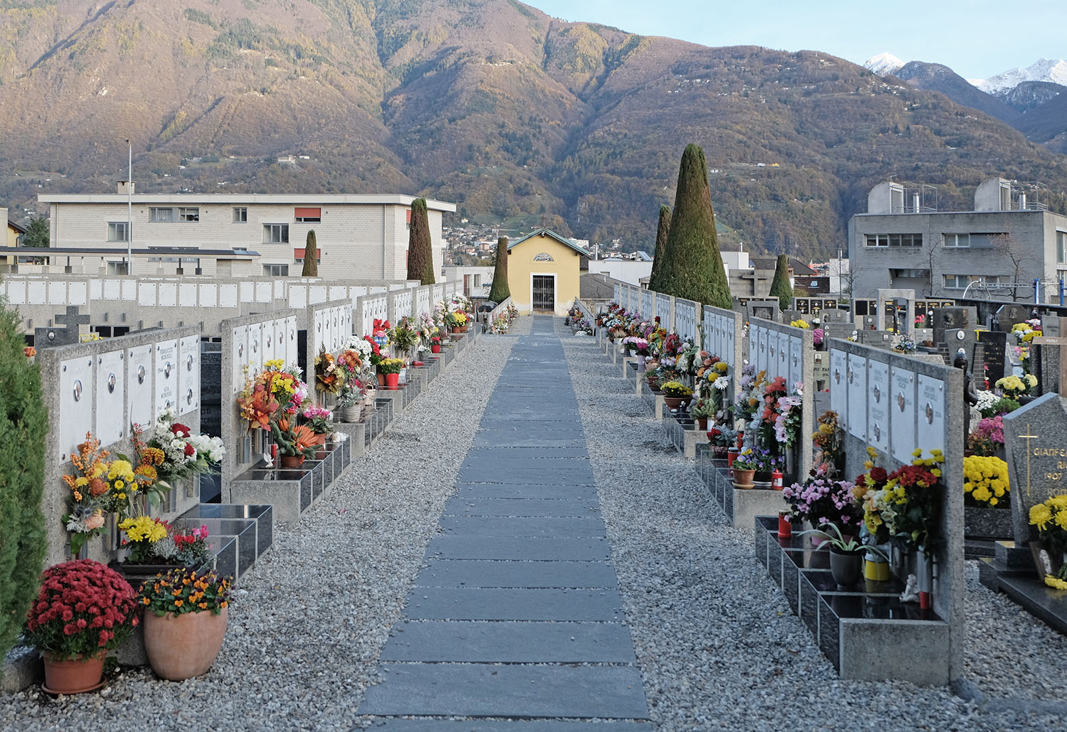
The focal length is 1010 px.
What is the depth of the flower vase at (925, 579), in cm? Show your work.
Endpoints: (924, 550), (923, 609)
Actual span ~ 31.0 cm
Span in the image = sqrt((924 - 923)**2 + (609 - 550)**2) = 59 px
Distance = focal length * actual span / span in the image = 1010 * 31.0 / 59 = 530.7 cm
